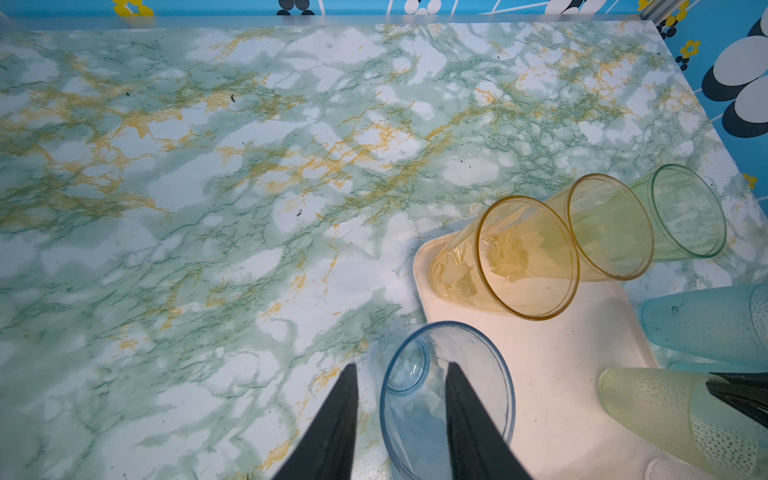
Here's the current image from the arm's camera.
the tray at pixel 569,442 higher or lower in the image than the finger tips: lower
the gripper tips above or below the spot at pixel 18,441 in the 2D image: above
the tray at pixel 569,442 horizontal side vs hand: right
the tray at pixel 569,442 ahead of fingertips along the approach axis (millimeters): 105
